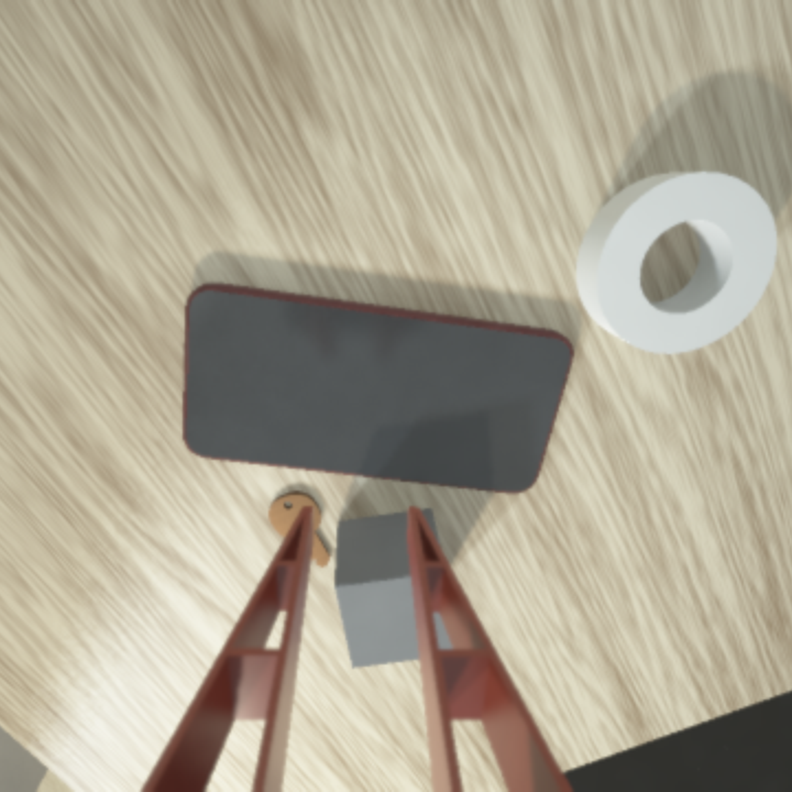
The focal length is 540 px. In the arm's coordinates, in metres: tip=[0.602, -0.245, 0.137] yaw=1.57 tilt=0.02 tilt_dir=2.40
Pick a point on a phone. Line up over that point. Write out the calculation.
Phone: pixel (368, 388)
Spot straight below the gripper: (359, 410)
Gap right in the picture ≈ 0.004 m
Gap up in the picture ≈ 0.010 m
Picture right, in the arm's axes = (cos(yaw), sin(yaw)) = (cos(1.57), sin(1.57)) = (0.001, 1.000)
Picture up, in the arm's axes = (-sin(yaw), cos(yaw)) = (-1.000, 0.001)
Move = gap right * picture right + gap up * picture up = 0.004 * (0.001, 1.000) + 0.010 * (-1.000, 0.001) = (-0.010, 0.004) m
New position = tip + move = (0.602, -0.245) + (-0.010, 0.004) = (0.592, -0.241) m
Length of the move = sqrt((-0.010)^2 + 0.004^2) = 0.011 m
Lined up before the move (within 0.02 m)? 0.011 < 0.02, so yes
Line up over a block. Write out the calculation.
Block: pixel (379, 590)
Spot straight below the gripper: (359, 410)
Gap right in the picture ≈ 0.008 m
Gap up in the picture ≈ -0.059 m
Picture right, in the arm's axes = (cos(yaw), sin(yaw)) = (cos(1.57), sin(1.57)) = (0.001, 1.000)
Picture up, in the arm's axes = (-sin(yaw), cos(yaw)) = (-1.000, 0.001)
Move = gap right * picture right + gap up * picture up = 0.008 * (0.001, 1.000) + (-0.059) * (-1.000, 0.001) = (0.059, 0.008) m
New position = tip + move = (0.602, -0.245) + (0.059, 0.008) = (0.661, -0.237) m
Length of the move = sqrt(0.059^2 + 0.008^2) = 0.060 m
Lined up before the move (within 0.02 m)? 0.060 >= 0.02, so no
